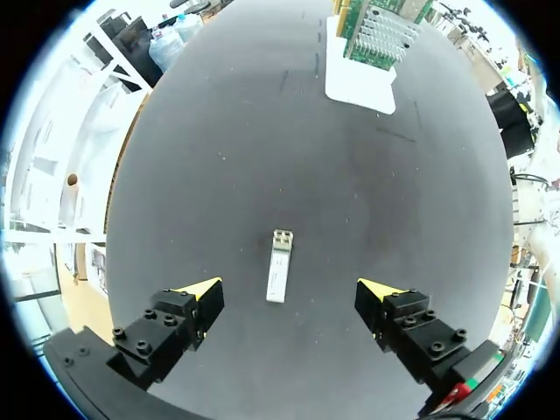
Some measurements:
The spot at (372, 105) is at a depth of 158 millimetres.
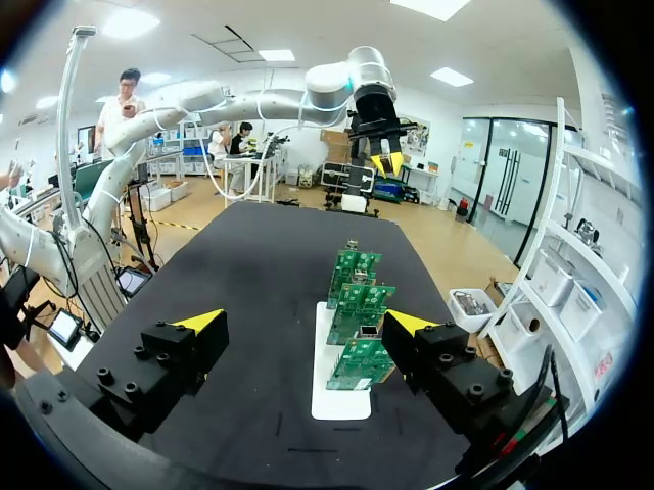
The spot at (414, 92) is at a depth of 3458 millimetres.
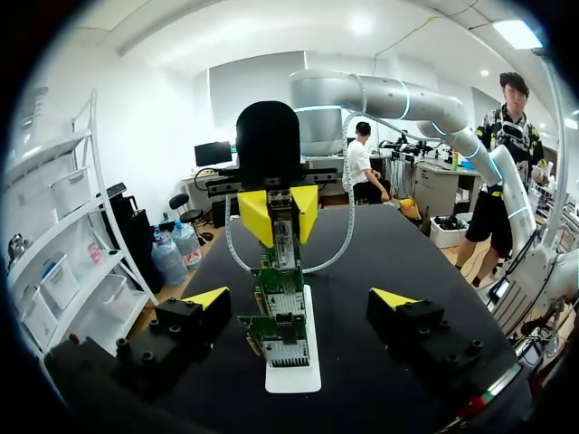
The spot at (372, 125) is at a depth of 2554 millimetres.
